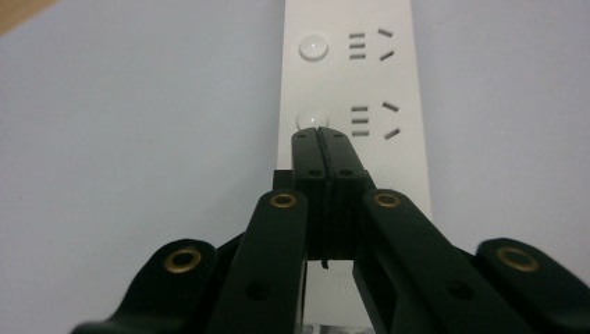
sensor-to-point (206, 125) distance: 8 in.
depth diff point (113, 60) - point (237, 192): 2 in.
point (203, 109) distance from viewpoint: 8 in.
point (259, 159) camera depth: 7 in.
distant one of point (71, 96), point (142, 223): Point (71, 96).
